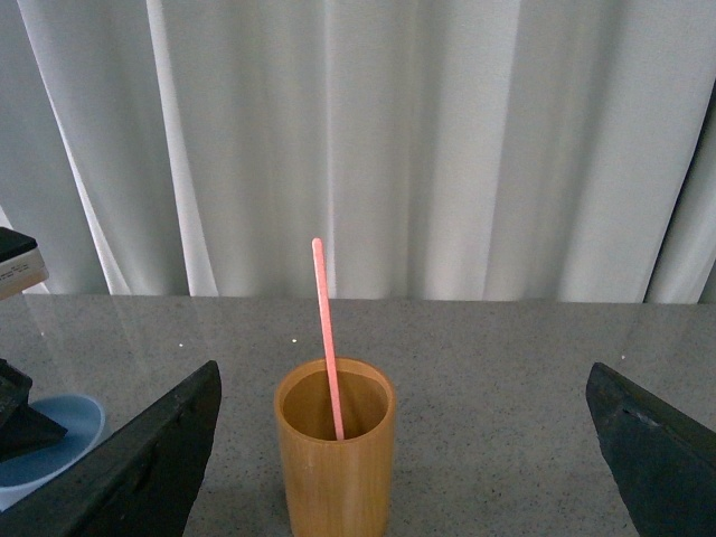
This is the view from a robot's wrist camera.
<question>which of pixel (x=101, y=337) and pixel (x=48, y=497) does the camera see from farther away</question>
<answer>pixel (x=101, y=337)</answer>
<question>which of pixel (x=582, y=97) and pixel (x=33, y=314) does the camera see from farther away</question>
<answer>pixel (x=33, y=314)</answer>
<question>which of pixel (x=179, y=282) and pixel (x=549, y=140) does the camera see from farther away</question>
<answer>pixel (x=179, y=282)</answer>
<question>Depth estimate for pixel (x=222, y=326), please.</question>
<answer>approximately 0.602 m</answer>
<question>Calculate the distance from pixel (x=48, y=497) to pixel (x=101, y=337).</question>
<answer>approximately 0.604 m</answer>
<question>How far would I have to move to get from pixel (x=549, y=140) to pixel (x=33, y=314) in a straight line?</question>
<answer>approximately 0.741 m</answer>
